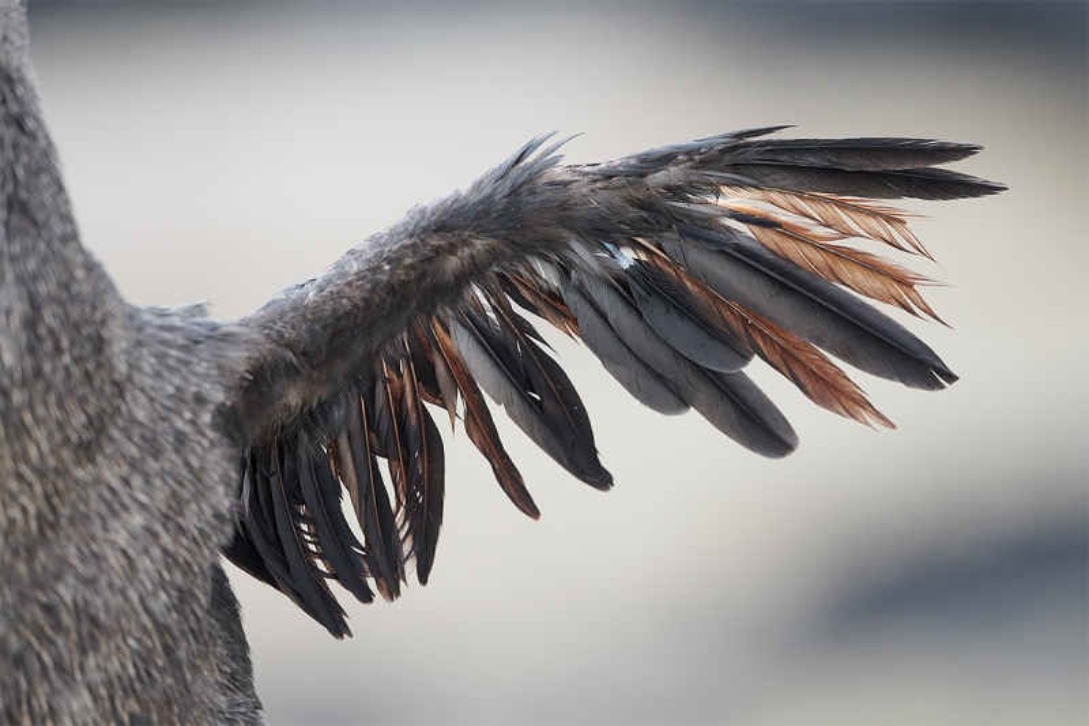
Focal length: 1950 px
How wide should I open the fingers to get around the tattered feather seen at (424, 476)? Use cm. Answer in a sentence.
The estimated width of the tattered feather seen at (424, 476) is 1.2 cm.
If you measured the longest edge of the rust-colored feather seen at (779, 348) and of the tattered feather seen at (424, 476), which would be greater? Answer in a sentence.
Measured along its longest side, the larger of the rust-colored feather seen at (779, 348) and the tattered feather seen at (424, 476) is the rust-colored feather.
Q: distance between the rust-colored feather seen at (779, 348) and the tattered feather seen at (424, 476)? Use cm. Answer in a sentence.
The rust-colored feather seen at (779, 348) and the tattered feather seen at (424, 476) sit about 13.6 cm from each other.
